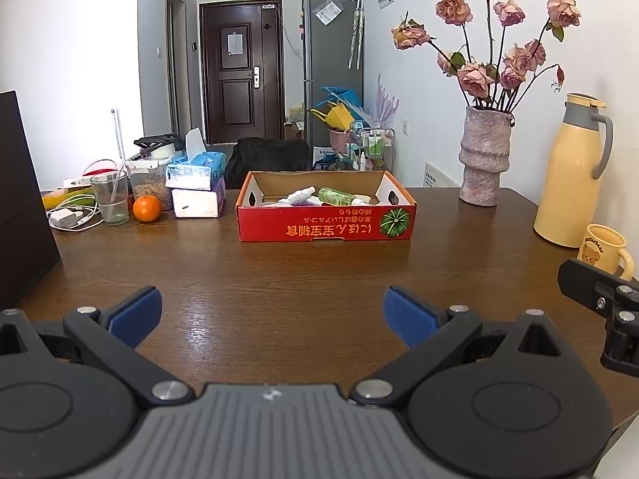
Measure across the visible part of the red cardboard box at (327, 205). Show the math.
Real size: about 31.7 cm
Edge pixels: (236, 206), (415, 205)
Apparent size = sqrt((415 - 236)^2 + (206 - 205)^2) = 179 px
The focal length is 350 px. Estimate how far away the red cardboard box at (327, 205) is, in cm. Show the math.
Depth = focal length * real size / apparent size = 350 * 31.7 / 179 = 62.0 cm
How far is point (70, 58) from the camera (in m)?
2.533
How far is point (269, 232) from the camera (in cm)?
61.6
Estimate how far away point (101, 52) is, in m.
2.526
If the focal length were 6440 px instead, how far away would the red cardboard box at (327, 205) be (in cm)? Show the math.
Depth = focal length * real size / apparent size = 6440 * 31.7 / 179 = 1140.5 cm
